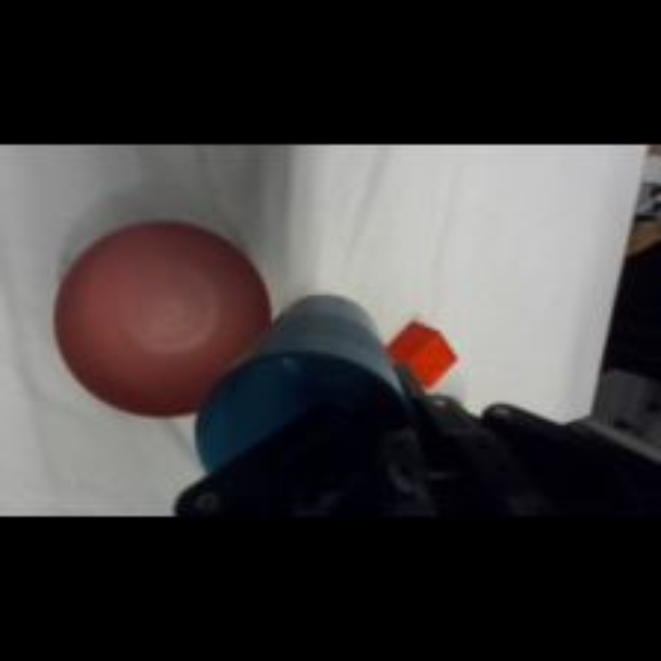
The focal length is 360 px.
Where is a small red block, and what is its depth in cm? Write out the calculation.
Location: (420, 346)
Edges: (404, 335), (444, 370)
Apparent span = sqrt((444 - 404)^2 + (370 - 335)^2) = 53 px
Actual span ≈ 6.7 cm
Distance from the camera = focal length * actual span / apparent span = 360 * 6.7 / 53 = 45.5 cm
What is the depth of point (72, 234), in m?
0.311
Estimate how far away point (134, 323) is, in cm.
34.5
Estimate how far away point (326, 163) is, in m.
0.382
